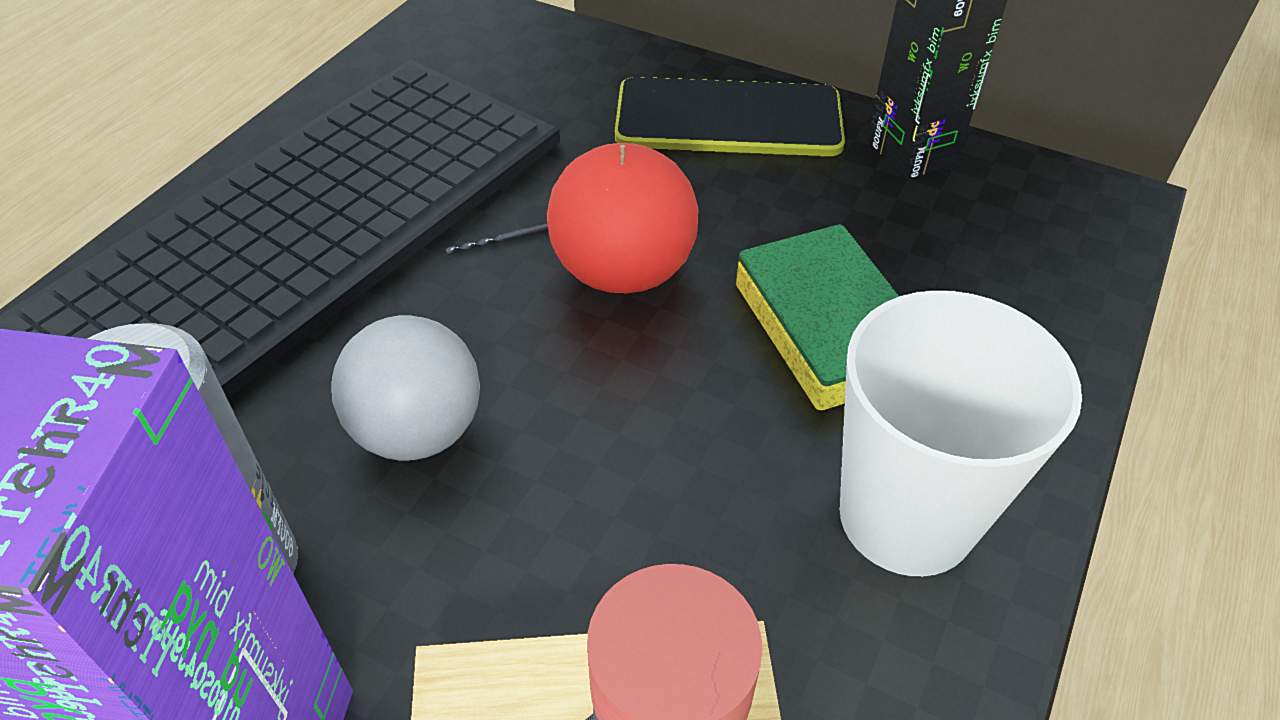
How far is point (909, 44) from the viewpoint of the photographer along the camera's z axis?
571 millimetres

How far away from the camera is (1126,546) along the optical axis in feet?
3.844

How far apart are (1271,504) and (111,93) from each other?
188.7 cm

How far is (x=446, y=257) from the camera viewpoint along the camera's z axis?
0.569m

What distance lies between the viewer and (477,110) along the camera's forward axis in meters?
0.633

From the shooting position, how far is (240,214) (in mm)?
566

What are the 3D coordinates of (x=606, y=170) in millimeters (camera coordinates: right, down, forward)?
(-17, -95, 505)

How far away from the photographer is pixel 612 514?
458mm

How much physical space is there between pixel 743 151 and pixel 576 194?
0.167 metres

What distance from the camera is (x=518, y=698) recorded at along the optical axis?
0.358m

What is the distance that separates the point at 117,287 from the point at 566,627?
0.306 metres

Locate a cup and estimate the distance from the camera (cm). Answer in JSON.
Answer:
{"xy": [951, 405], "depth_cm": 44.3}

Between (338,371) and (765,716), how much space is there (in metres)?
0.233

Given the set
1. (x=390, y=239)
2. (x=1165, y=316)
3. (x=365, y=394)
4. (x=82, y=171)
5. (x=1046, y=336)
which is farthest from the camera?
(x=82, y=171)

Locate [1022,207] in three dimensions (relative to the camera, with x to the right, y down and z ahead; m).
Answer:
(0.229, -0.091, 0.601)

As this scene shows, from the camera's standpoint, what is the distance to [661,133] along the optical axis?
63.3 cm

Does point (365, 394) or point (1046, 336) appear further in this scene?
point (365, 394)

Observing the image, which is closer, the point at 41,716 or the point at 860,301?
the point at 41,716
